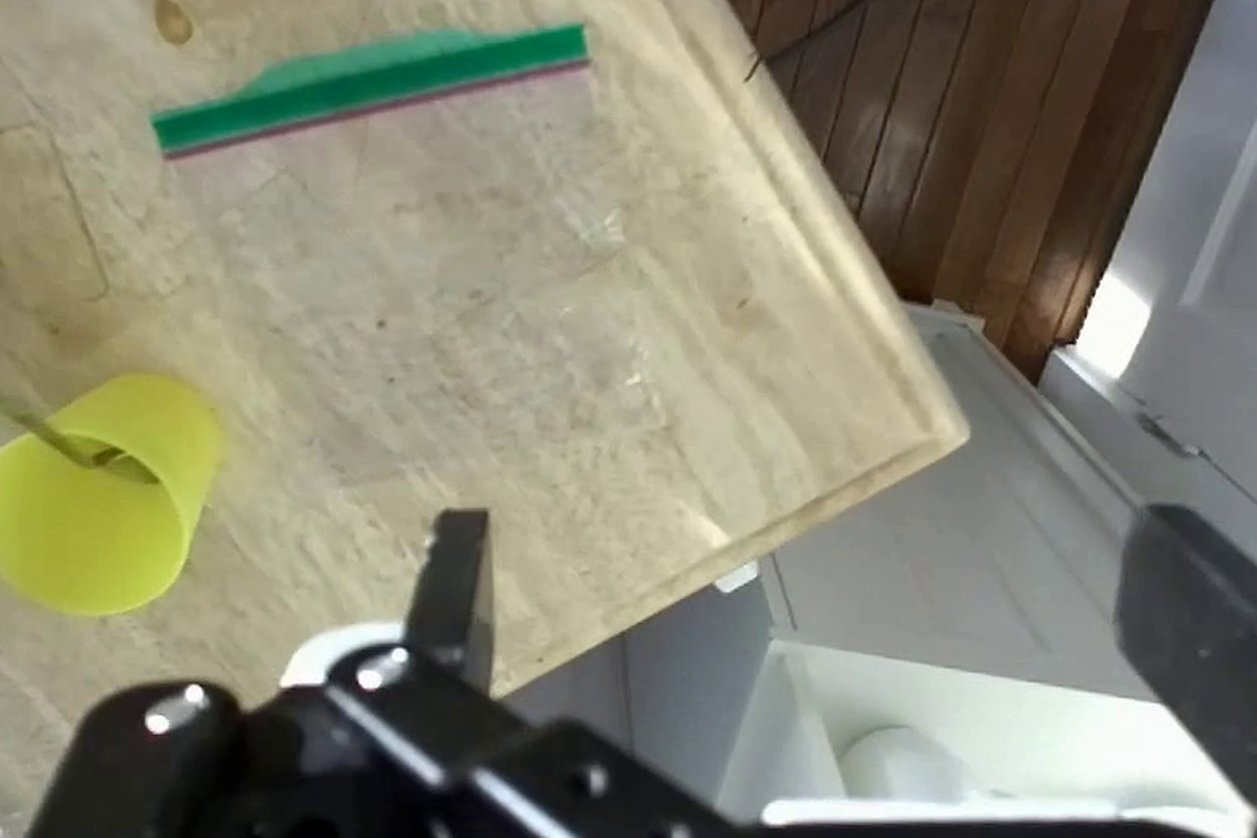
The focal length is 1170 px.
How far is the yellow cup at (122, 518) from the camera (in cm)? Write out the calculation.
Actual size ≈ 7.6 cm
Edge pixels: (54, 413), (168, 588)
Size in pixels = √((168 - 54)² + (588 - 413)²) = 209 px
Distance from the camera = focal length × actual size / size in pixels = 1170 × 7.6 / 209 = 42.5 cm
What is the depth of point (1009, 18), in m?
1.324
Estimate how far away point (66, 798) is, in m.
0.097
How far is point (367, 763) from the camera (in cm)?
10.8
